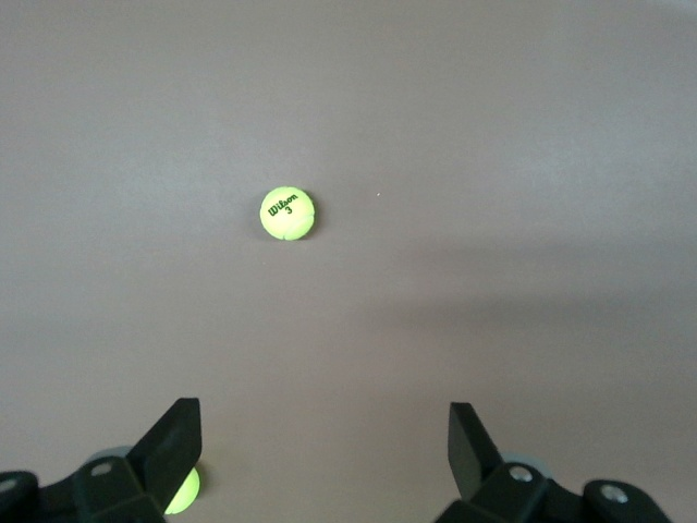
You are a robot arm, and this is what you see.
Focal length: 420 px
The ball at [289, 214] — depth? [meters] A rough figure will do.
It's roughly 0.52 meters from the lens.
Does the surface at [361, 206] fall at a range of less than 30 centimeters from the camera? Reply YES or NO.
NO.
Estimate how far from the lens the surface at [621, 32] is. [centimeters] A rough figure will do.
Roughly 55 centimeters from the viewpoint.
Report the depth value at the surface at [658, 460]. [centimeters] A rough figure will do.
Somewhere near 63 centimeters.
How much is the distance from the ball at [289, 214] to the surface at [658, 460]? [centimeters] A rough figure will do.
66 centimeters
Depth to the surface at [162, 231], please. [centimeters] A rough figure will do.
Approximately 58 centimeters.
